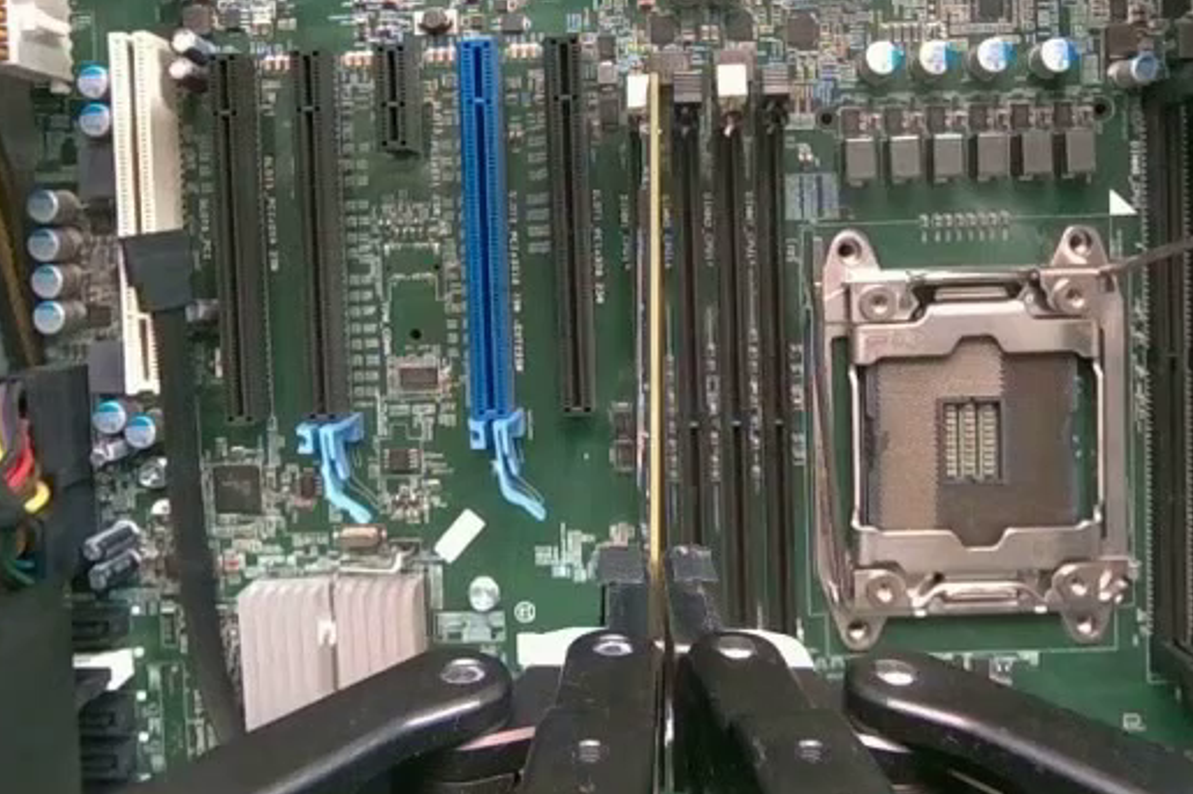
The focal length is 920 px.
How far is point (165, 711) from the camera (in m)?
0.232
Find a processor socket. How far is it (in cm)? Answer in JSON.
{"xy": [967, 385], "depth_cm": 22.0}
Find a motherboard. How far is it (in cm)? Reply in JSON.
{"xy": [406, 100], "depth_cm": 21.6}
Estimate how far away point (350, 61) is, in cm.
22.5
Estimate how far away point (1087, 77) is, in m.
0.220
